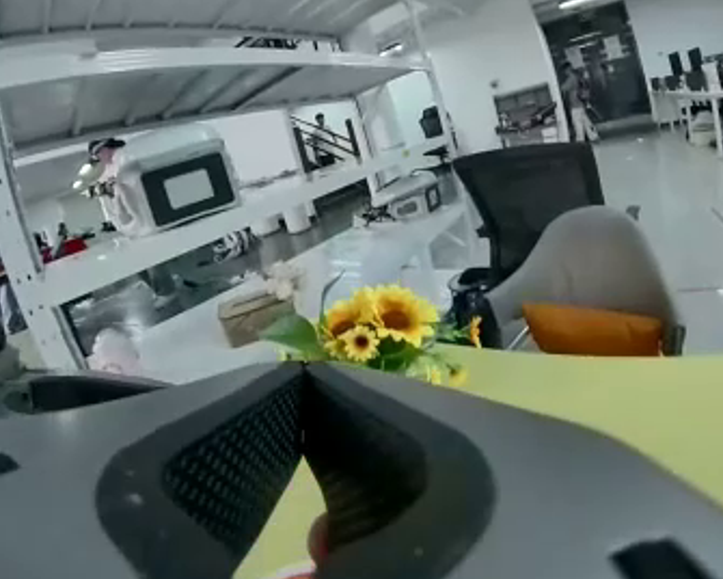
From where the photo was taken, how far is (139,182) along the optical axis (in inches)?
25.41

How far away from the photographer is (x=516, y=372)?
1.492 feet

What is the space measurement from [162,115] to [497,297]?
135.3cm

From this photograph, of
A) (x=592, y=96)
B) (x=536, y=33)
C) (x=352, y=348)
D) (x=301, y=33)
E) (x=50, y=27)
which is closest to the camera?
(x=352, y=348)

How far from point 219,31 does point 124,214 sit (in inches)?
44.42

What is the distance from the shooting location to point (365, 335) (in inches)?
13.77

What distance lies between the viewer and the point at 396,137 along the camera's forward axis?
2.08m

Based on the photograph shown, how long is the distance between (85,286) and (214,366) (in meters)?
0.41

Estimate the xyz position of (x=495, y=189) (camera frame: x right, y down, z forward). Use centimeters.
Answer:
(47.4, -32.8, 108.2)

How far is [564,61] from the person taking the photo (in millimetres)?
4413

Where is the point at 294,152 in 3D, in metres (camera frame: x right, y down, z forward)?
(-0.839, -1.749, 3.861)

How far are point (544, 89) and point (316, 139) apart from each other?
387.5cm

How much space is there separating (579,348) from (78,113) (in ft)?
5.05

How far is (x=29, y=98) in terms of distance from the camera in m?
0.40

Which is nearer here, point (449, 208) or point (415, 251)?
point (415, 251)

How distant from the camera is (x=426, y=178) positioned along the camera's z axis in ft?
5.93

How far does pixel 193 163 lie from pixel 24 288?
19.42 inches

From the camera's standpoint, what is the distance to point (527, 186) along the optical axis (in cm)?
98.6

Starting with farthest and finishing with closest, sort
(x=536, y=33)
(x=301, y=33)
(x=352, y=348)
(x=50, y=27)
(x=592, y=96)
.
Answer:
(x=592, y=96)
(x=536, y=33)
(x=301, y=33)
(x=50, y=27)
(x=352, y=348)

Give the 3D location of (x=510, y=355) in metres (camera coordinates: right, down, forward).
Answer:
(0.220, 0.102, 0.488)

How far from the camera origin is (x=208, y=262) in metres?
3.62

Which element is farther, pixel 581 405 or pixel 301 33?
pixel 301 33

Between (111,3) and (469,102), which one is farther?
(469,102)
